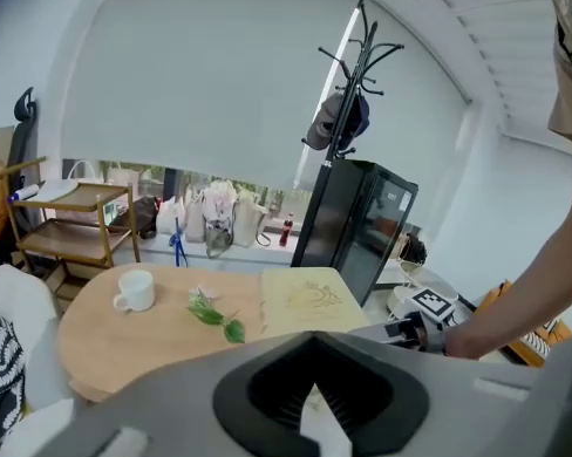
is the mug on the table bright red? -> No, it's white.
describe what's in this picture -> A wide-angle view of a room with a rounded wooden table holding a mug, a flower with green leaves and a pale yellow flat item, with a cart, bags on a windowsill, a dark glass-door cabinet and a coat rack behind it, and someone's arm on the right.
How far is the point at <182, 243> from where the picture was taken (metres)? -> 1.011
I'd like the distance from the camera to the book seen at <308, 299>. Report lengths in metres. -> 0.264
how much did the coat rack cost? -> Can't tell the coat rack's price from a photo.
